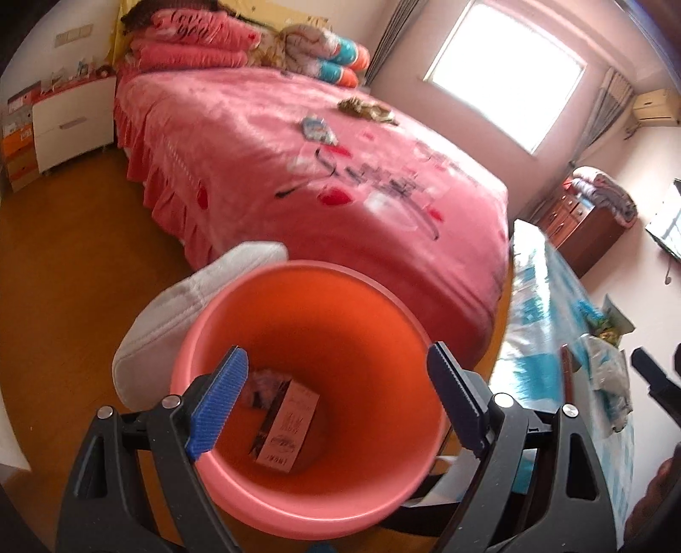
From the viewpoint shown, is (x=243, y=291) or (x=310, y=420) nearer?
(x=243, y=291)

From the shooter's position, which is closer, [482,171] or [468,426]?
[468,426]

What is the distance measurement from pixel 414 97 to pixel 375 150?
95.25 inches

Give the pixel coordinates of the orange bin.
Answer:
(238,494)

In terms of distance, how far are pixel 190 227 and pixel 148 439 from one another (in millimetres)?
580

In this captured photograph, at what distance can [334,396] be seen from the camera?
32.0cm

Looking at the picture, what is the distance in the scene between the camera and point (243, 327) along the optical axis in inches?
8.21

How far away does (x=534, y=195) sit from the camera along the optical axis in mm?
2018

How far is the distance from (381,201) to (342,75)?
1.77 m

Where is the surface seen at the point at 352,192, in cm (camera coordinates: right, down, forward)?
(2.5, -13.7, 40.3)

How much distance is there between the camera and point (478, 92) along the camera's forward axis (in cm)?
194.6

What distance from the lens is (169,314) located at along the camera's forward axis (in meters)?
0.18

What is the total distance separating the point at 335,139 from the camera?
1.917 ft

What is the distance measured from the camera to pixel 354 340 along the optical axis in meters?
0.28

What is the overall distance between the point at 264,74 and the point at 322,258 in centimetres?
132.3

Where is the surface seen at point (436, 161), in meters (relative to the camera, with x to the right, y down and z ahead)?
(0.371, -0.431, 0.846)

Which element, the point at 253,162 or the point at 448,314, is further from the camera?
the point at 253,162

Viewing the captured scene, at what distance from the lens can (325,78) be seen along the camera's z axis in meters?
1.45

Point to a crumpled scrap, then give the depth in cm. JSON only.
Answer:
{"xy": [264, 381], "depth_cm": 30.9}
